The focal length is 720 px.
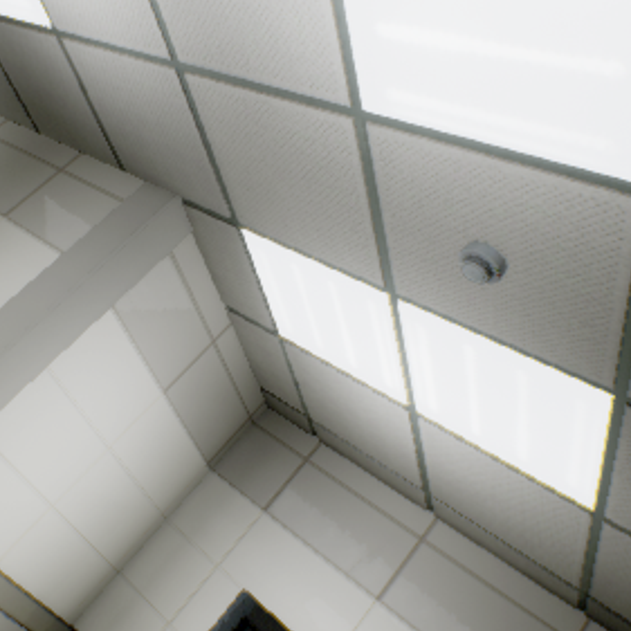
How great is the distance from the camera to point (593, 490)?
3.49m

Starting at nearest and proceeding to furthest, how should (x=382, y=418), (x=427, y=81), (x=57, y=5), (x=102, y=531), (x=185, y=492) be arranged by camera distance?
1. (x=427, y=81)
2. (x=57, y=5)
3. (x=382, y=418)
4. (x=102, y=531)
5. (x=185, y=492)

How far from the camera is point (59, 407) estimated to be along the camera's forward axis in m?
4.07

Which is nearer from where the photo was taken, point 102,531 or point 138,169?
point 138,169

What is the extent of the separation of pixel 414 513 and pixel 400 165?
3133 millimetres

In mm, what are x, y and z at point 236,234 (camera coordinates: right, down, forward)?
(-459, -458, 3960)

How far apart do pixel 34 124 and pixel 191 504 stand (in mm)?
3044

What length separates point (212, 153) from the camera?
11.5 feet

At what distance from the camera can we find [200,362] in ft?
16.3

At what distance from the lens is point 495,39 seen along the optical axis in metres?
2.03

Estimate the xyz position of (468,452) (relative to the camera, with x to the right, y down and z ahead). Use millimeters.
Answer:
(772, 714, 4050)

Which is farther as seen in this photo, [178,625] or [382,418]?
[178,625]

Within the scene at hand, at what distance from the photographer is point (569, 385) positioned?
301cm

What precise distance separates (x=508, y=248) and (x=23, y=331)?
244 centimetres

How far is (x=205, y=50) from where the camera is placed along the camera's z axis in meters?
2.89

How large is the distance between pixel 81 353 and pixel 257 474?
1.99 meters

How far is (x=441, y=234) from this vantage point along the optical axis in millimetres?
2818

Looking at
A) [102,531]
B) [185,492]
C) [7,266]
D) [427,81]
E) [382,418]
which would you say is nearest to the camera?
[427,81]

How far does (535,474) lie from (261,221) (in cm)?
182

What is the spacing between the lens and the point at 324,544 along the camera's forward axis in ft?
16.8

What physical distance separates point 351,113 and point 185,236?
1896 millimetres

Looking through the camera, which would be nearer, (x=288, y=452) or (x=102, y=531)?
(x=102, y=531)

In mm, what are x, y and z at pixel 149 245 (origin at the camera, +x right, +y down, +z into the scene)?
(-986, -412, 4073)
